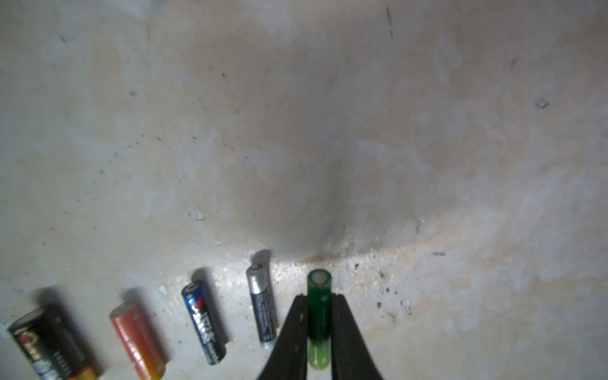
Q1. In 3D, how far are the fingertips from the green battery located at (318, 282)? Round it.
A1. 2 centimeters

